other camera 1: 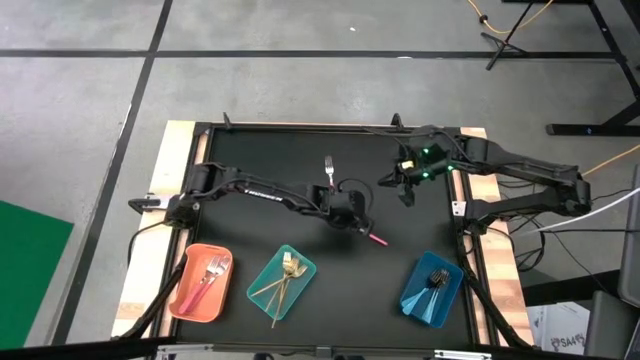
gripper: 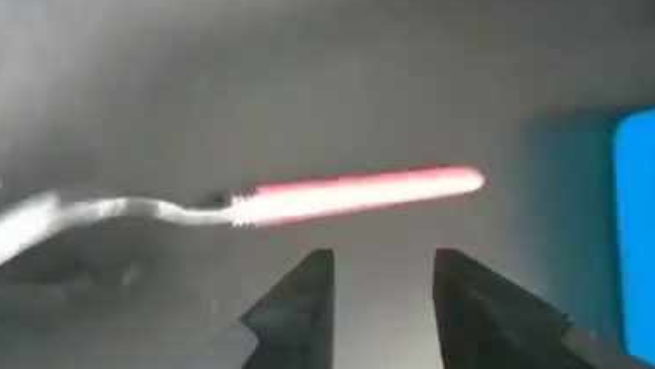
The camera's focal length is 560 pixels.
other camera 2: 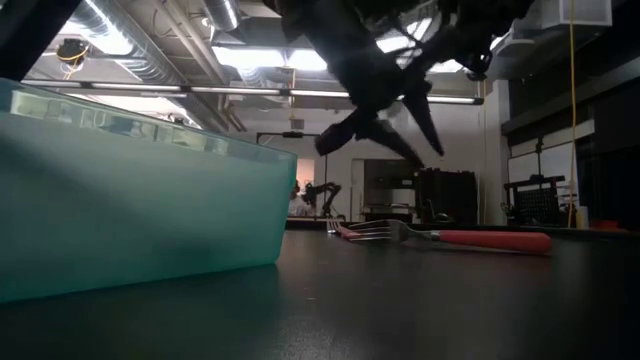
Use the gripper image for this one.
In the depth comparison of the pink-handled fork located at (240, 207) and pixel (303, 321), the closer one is pixel (303, 321).
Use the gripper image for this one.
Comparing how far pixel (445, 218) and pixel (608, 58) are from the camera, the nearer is pixel (445, 218).
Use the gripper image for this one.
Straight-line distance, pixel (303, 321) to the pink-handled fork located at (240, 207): 11.4cm.
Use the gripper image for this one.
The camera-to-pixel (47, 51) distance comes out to 15.6cm.
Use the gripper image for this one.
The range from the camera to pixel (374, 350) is 21.0cm.
